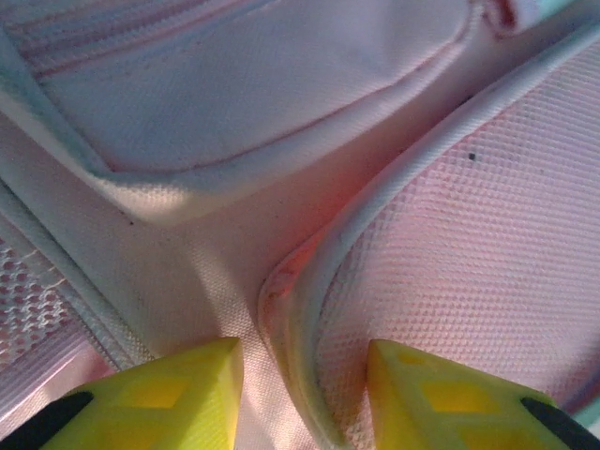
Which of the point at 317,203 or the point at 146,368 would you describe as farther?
the point at 317,203

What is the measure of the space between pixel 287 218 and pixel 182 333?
0.040 metres

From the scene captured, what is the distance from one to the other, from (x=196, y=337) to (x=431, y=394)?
5.9 centimetres

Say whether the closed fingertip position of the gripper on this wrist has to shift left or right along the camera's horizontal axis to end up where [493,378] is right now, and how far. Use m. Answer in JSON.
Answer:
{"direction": "right", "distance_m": 0.036}

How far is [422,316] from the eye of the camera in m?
0.096

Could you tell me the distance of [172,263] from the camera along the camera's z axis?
9.2 cm

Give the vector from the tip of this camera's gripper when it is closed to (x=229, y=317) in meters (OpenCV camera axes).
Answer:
(-0.020, -0.009, 0.004)

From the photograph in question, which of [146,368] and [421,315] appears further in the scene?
[421,315]

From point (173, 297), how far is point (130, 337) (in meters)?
0.014

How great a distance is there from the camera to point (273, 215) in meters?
0.096

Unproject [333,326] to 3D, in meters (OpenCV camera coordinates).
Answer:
(0.008, 0.024, 0.087)

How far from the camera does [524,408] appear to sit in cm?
6.0

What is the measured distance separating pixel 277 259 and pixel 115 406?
5.0 centimetres

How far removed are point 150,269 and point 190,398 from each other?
0.038 metres

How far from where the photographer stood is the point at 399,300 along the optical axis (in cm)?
9.4

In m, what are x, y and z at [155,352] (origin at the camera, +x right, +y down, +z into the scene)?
(-0.037, 0.033, 0.093)

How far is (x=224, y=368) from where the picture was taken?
0.077 meters

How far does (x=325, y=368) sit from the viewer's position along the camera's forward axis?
0.285 ft

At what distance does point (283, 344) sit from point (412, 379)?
0.036 m

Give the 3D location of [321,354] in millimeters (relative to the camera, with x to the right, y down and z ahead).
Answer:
(5, 31, 86)

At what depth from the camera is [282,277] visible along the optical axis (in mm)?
97

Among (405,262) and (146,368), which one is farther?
(405,262)

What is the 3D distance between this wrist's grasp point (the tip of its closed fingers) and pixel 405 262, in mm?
35

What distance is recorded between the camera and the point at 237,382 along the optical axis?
0.089m
